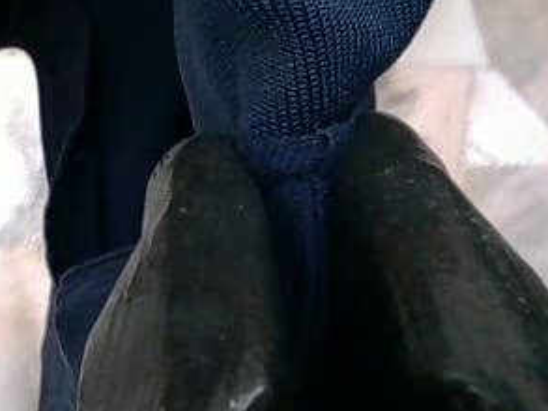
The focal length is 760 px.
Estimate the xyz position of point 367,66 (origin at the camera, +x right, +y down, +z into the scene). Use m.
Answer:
(0.010, -0.014, 0.077)

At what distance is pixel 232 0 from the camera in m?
0.077

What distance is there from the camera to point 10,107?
0.862 meters

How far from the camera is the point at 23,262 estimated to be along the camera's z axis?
2.559 feet

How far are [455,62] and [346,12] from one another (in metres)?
0.978

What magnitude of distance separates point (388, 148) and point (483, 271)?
0.68 inches

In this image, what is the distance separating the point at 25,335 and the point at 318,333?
729 mm

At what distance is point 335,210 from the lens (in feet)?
0.244

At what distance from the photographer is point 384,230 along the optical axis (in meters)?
0.068

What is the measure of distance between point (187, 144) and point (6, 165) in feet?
2.654

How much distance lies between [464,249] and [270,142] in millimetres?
23

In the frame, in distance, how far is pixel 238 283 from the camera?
0.199 ft

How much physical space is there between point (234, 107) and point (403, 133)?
18mm

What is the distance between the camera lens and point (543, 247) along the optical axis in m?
0.915

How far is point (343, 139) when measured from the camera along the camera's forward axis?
7.7 centimetres

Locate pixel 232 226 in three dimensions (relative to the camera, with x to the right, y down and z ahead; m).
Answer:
(-0.004, 0.002, 0.065)

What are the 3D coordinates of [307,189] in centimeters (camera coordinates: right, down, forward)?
(0.3, -0.2, 7.6)

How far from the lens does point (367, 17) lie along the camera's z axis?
0.076 metres
